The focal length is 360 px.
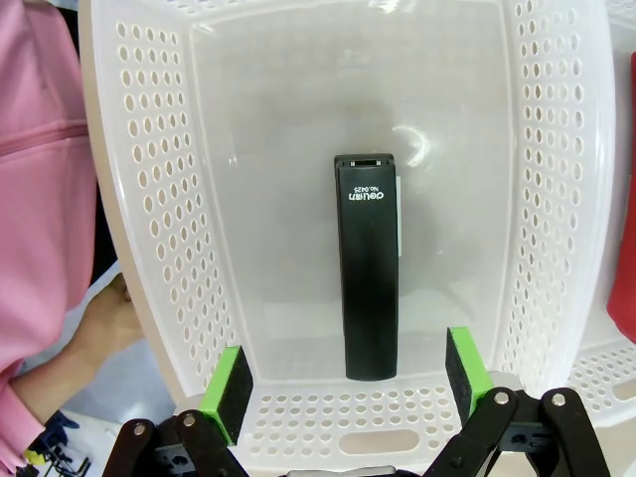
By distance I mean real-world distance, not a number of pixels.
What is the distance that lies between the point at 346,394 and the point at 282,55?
9.14 inches

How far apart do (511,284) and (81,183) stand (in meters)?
0.36

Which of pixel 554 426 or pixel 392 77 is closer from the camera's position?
pixel 554 426

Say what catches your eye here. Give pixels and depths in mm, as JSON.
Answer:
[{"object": "stapler", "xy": [367, 264], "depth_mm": 173}]

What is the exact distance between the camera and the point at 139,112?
145mm

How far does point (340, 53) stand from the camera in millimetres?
177

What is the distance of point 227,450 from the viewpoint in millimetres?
79

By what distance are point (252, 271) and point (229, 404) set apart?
12.5 cm

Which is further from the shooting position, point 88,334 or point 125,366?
point 125,366

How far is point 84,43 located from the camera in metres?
0.12

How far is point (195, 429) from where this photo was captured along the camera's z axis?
0.09 metres

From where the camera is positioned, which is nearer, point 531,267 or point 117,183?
point 117,183

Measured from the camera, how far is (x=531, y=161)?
177 millimetres

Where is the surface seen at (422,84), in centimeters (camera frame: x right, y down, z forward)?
(5.7, -8.7, 18.0)

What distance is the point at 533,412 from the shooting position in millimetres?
86

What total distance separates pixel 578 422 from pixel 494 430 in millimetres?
25

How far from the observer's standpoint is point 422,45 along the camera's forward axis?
0.17 metres

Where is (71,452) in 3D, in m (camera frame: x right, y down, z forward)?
(-2.038, 1.717, 2.096)
